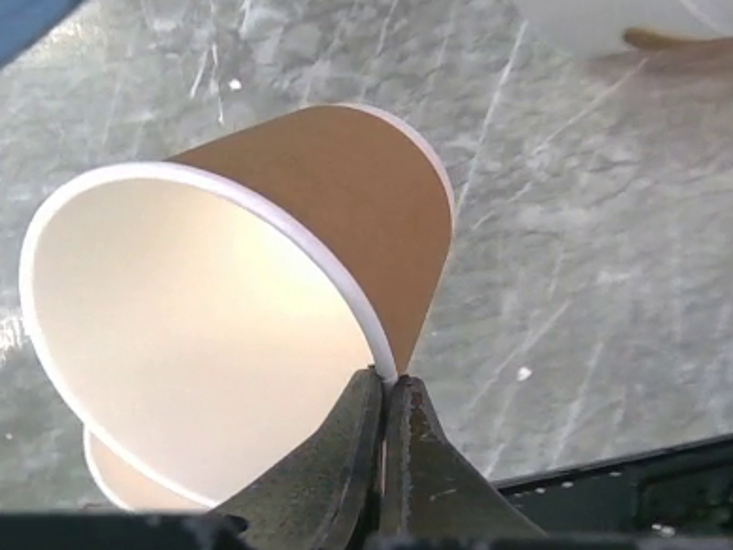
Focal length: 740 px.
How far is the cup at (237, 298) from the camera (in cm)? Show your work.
Physical span ≈ 10.3 cm
Edges: (54, 383), (453, 200)
Span in pixels = √((453 - 54)² + (383 - 200)²) = 439 px
Distance = focal length × physical span / span in pixels = 740 × 10.3 / 439 = 17.4 cm
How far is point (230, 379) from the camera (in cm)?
18.9
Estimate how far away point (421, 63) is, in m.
0.41
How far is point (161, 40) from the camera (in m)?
0.36
